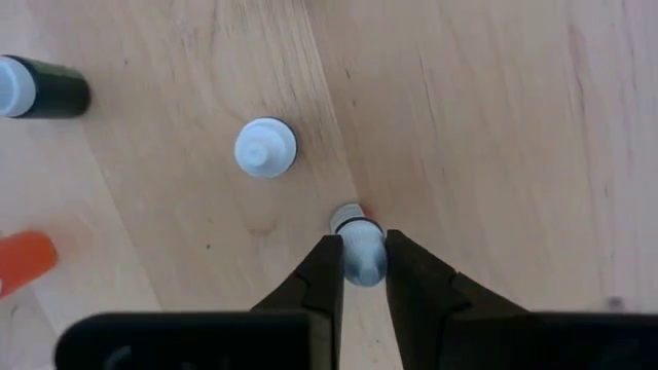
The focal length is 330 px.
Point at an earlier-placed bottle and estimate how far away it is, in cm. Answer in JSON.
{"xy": [44, 87], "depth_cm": 10.2}
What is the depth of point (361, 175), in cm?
13.1
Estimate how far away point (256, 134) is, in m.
0.09
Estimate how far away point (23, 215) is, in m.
0.13
